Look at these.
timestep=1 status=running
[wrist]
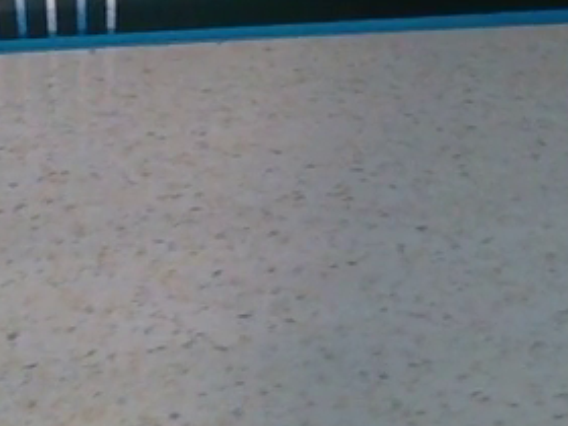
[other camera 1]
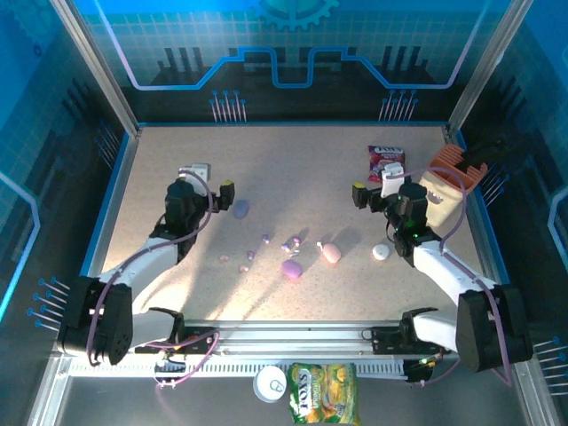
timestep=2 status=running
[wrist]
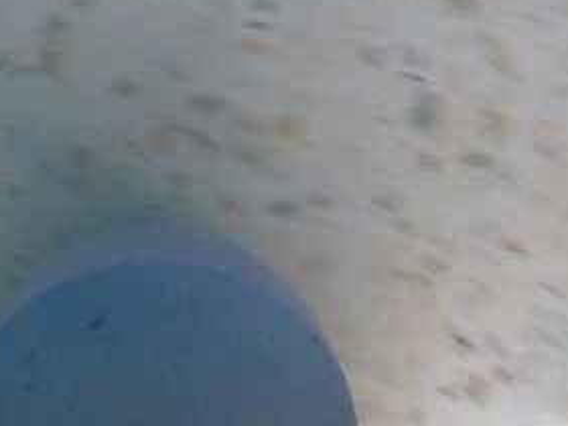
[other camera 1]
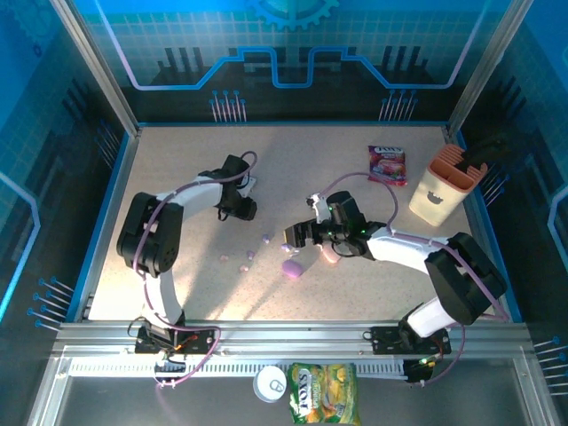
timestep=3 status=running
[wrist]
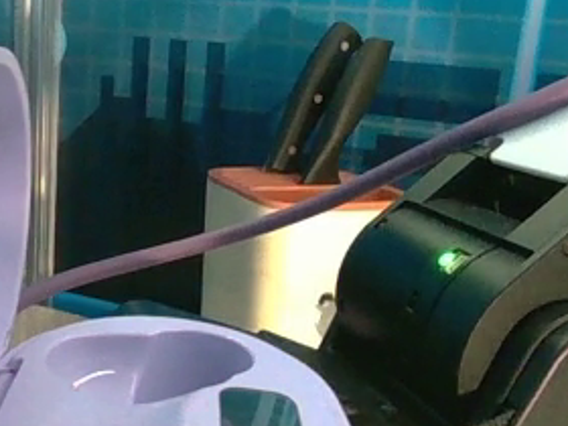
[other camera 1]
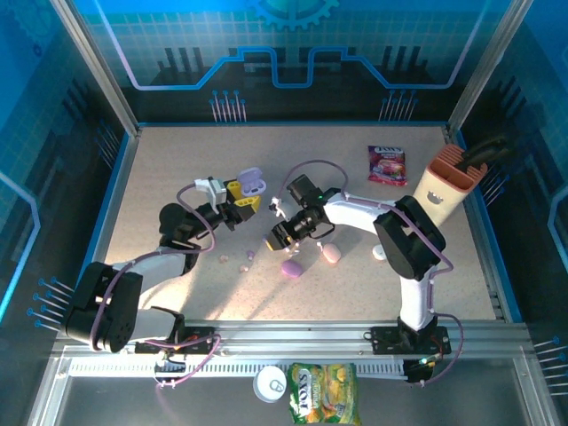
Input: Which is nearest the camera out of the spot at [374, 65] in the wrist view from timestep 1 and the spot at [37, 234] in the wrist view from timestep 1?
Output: spot at [37, 234] in the wrist view from timestep 1
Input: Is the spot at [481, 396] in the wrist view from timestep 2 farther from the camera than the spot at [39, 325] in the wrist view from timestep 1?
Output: no
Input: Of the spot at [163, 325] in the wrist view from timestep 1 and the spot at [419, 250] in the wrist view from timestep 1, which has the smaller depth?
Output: spot at [163, 325] in the wrist view from timestep 1
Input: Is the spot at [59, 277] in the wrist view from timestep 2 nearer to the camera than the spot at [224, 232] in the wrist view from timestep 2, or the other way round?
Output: spot at [59, 277] in the wrist view from timestep 2
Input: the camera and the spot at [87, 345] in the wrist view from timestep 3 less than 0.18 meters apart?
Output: yes
